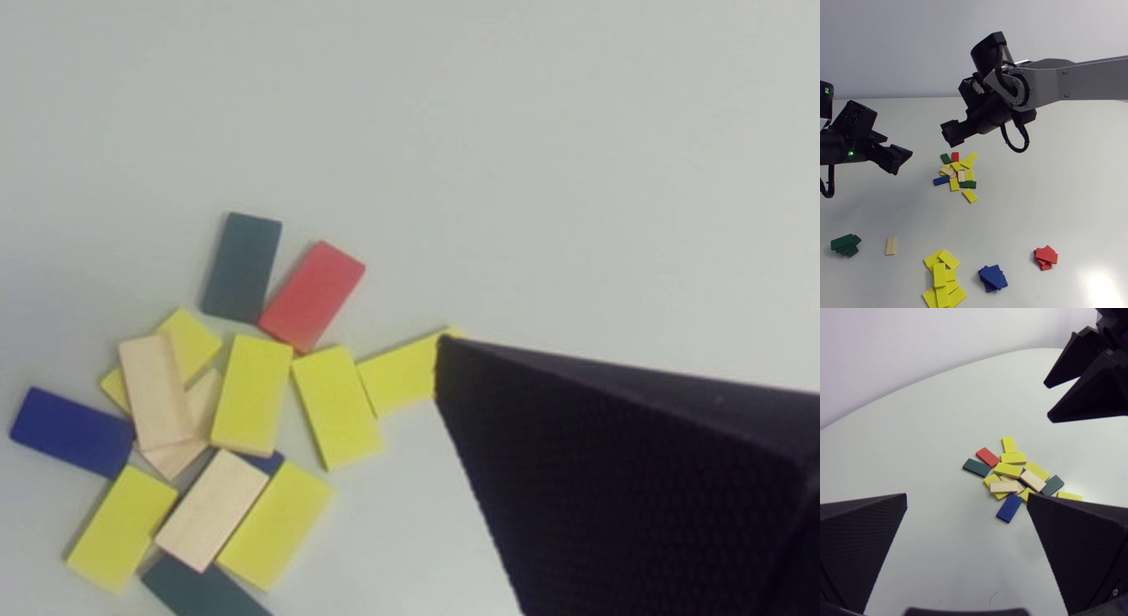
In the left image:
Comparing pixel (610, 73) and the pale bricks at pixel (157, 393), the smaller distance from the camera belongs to the pale bricks at pixel (157, 393).
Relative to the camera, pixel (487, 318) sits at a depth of 29.2 cm.
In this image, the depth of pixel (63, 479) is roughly 23.8 cm.
